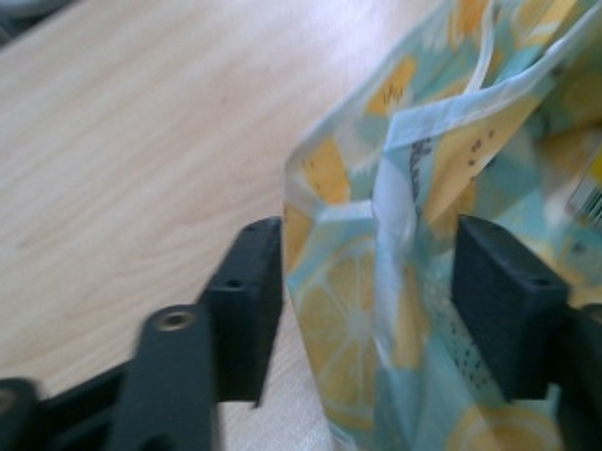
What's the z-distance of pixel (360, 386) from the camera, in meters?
0.121
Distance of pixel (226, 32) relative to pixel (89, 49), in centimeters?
10.1
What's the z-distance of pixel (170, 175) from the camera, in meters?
0.207
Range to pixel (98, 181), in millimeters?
218
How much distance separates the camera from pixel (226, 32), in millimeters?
249
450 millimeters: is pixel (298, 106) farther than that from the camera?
no
